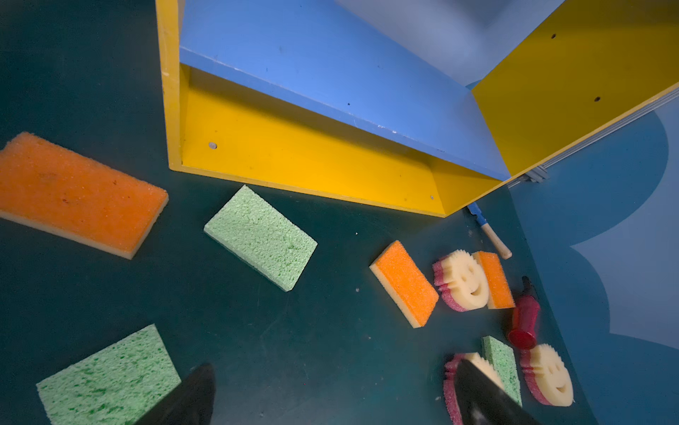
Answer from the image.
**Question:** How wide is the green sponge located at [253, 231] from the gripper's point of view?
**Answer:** 69 mm.

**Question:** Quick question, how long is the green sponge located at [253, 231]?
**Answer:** 113 mm.

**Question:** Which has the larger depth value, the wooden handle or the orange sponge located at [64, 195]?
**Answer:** The wooden handle.

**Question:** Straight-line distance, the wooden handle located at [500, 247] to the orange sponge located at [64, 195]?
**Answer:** 722 mm.

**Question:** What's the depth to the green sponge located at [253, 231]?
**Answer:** 276 mm.

